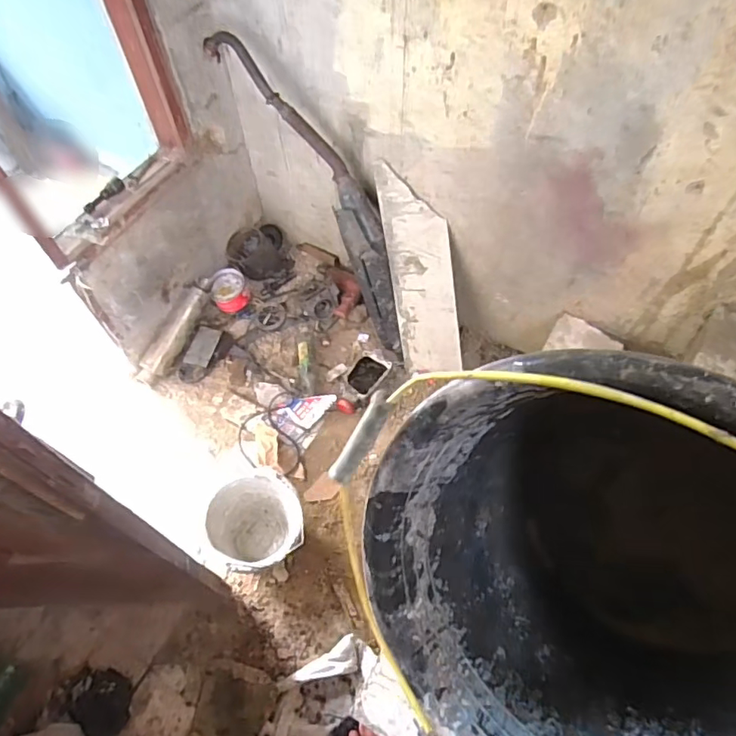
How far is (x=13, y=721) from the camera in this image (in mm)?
1238

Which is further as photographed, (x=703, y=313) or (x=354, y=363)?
(x=354, y=363)

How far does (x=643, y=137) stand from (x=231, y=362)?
1.305 meters

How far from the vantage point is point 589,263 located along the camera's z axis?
134.5cm

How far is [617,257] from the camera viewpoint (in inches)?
50.75

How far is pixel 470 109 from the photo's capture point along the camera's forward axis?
117.8 centimetres

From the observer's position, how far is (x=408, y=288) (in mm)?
1591

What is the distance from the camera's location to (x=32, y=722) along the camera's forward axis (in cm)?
125.1

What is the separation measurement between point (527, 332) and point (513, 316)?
2.64 inches

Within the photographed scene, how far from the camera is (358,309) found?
1846mm

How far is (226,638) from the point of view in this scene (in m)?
1.338

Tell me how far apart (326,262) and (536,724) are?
1709 millimetres

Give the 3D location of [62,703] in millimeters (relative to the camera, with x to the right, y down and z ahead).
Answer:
(-733, 804, 1281)

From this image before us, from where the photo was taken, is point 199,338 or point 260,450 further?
point 199,338

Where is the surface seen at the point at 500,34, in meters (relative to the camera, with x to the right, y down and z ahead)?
(0.253, -0.637, 1.020)

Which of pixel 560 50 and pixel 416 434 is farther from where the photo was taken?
pixel 560 50

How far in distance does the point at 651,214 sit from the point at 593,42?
0.380 m

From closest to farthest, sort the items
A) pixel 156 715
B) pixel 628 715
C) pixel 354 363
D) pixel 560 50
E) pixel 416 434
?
pixel 416 434 < pixel 628 715 < pixel 560 50 < pixel 156 715 < pixel 354 363

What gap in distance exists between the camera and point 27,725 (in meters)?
1.248

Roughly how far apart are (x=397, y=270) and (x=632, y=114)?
723mm

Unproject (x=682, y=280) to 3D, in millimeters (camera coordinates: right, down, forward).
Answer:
(731, -203, 1240)

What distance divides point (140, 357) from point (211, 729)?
105.6 cm

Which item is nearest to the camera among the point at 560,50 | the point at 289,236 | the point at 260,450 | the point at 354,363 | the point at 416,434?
the point at 416,434
